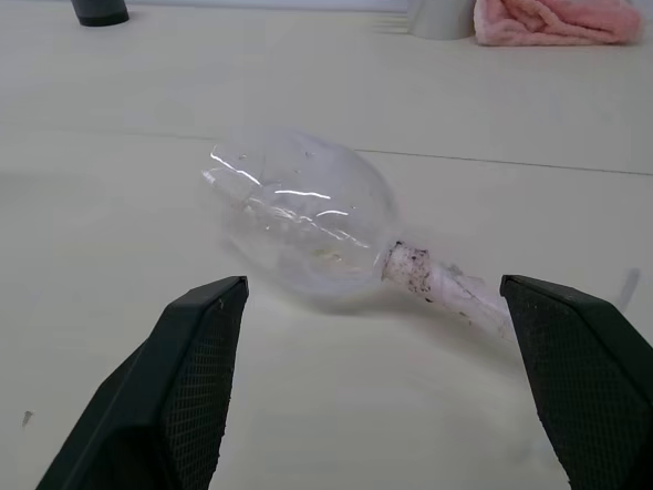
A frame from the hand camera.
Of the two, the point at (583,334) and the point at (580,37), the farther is the point at (580,37).
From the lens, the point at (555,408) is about 3.1 inches away.
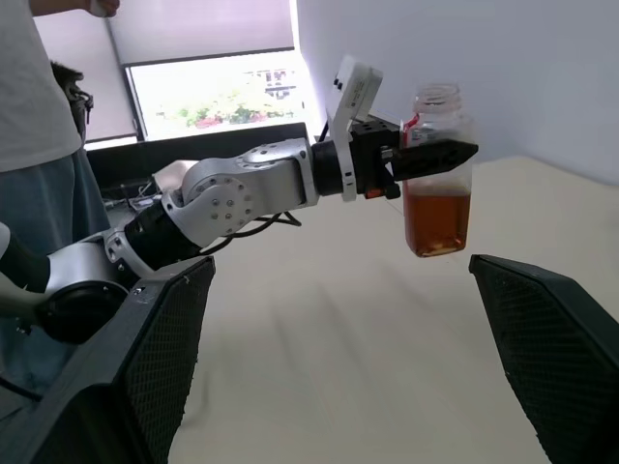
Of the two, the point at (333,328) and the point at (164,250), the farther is the point at (333,328).
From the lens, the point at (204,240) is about 12.5 inches away.
